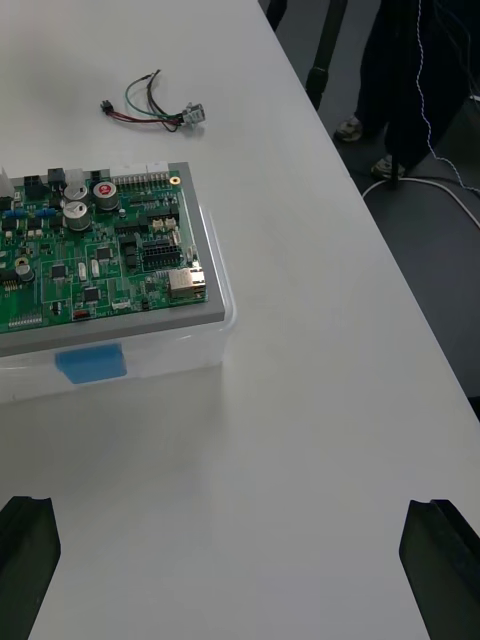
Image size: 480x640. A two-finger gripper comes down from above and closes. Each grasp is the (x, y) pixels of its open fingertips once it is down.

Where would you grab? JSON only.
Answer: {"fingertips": [[161, 244], [161, 269]]}

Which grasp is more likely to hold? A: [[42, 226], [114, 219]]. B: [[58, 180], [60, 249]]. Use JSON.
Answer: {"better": "A", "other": "slips"}

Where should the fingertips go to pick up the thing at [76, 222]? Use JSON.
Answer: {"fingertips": [[74, 180], [84, 244]]}

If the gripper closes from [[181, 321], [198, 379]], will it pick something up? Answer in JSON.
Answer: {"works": false, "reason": "misses"}

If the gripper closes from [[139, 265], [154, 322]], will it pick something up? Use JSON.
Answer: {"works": false, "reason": "misses"}

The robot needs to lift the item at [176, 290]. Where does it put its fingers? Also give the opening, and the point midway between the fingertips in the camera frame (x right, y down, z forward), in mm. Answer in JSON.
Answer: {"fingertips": [[183, 264], [192, 310]], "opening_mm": 40, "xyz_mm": [-34, -25, 290]}

